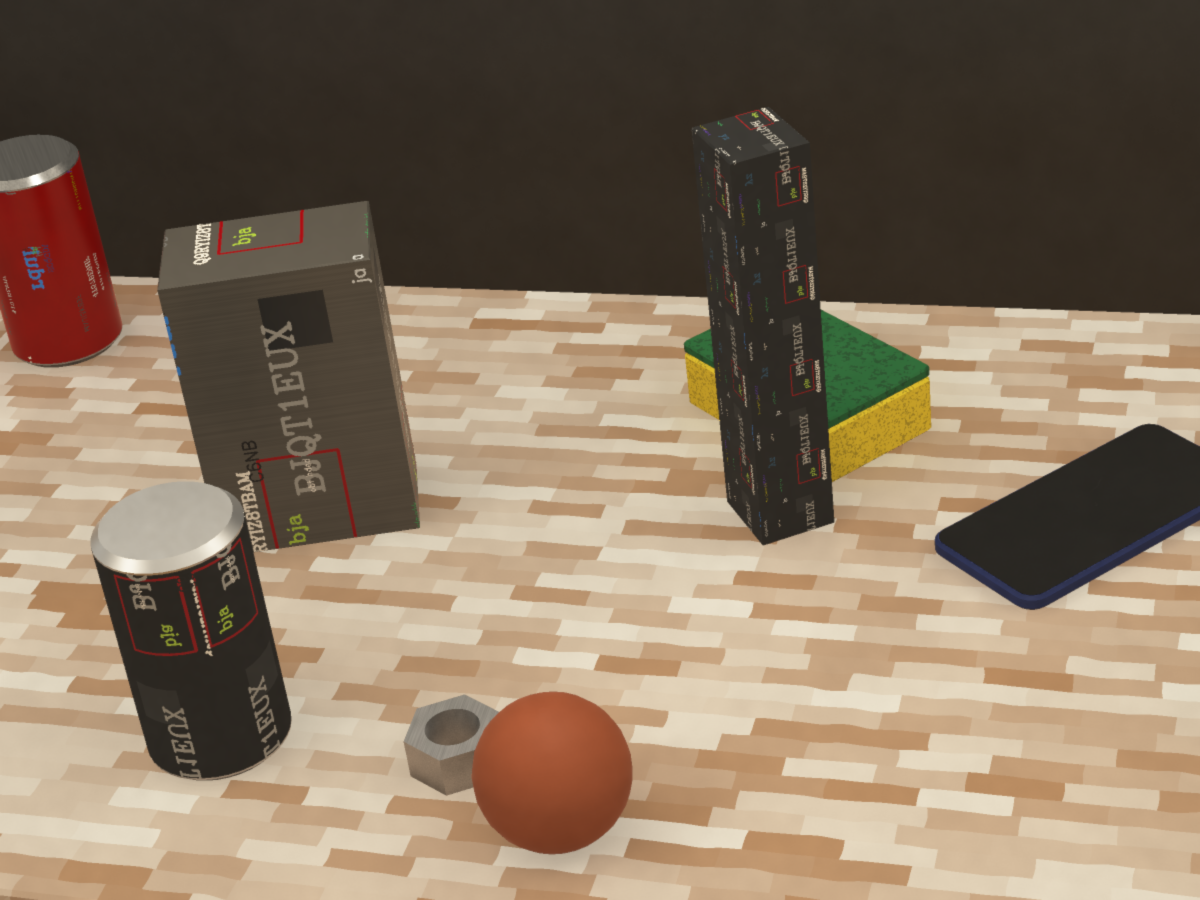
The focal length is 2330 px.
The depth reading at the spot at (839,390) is 117.8cm.
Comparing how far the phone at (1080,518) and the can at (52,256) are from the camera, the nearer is the phone.
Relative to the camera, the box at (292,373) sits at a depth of 112.8cm.
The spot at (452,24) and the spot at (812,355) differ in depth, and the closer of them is the spot at (812,355).
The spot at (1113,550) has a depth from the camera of 109.3cm.
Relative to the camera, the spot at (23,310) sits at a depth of 134.0cm.
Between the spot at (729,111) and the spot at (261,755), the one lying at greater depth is the spot at (729,111).
